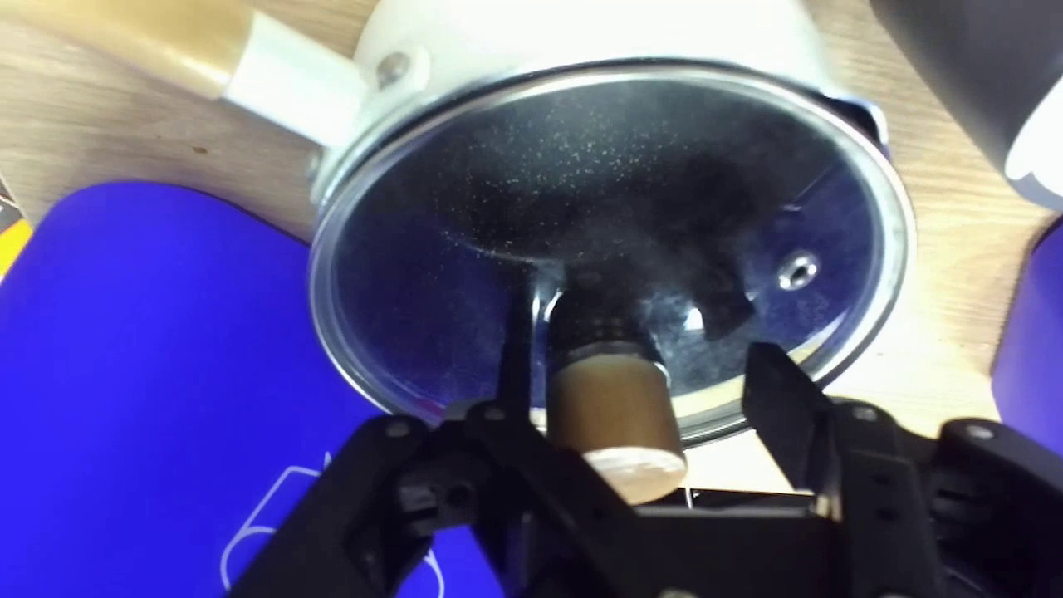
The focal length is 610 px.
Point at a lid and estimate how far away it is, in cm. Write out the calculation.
Position in the image: (666, 181)
Opposite edges: (322, 222), (904, 271)
Apparent size = sqrt((904 - 322)^2 + (271 - 222)^2) = 584 px
True size: about 14.6 cm
Distance = focal length * true size / apparent size = 610 * 14.6 / 584 = 15.2 cm
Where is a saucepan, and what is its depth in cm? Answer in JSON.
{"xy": [677, 229], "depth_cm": 15.1}
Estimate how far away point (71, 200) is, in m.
0.24
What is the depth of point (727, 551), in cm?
8.8
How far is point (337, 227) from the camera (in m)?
0.14
